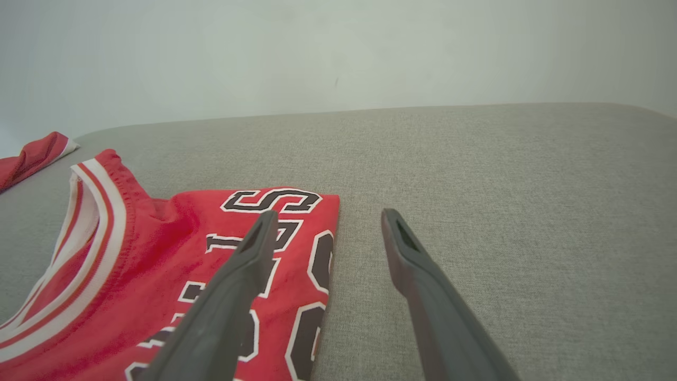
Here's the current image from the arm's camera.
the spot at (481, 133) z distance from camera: 28.9 cm
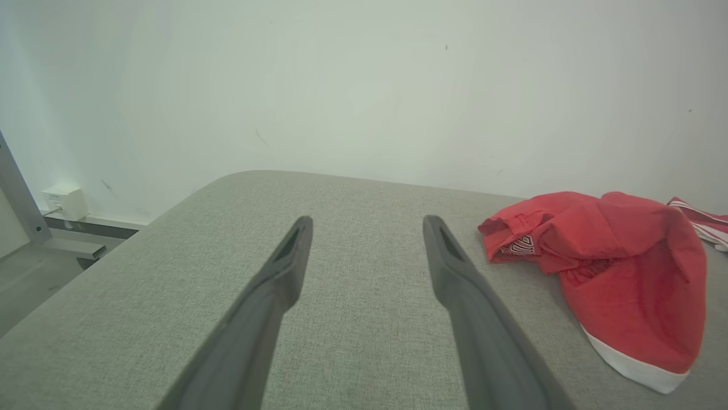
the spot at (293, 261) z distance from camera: 8.3 cm
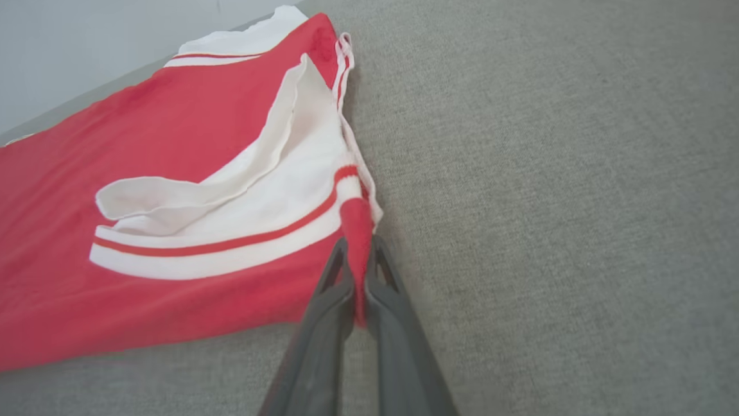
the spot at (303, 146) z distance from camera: 17.6 cm
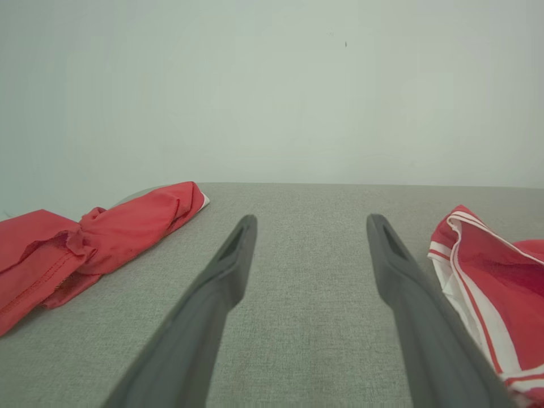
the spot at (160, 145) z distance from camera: 66.3 cm
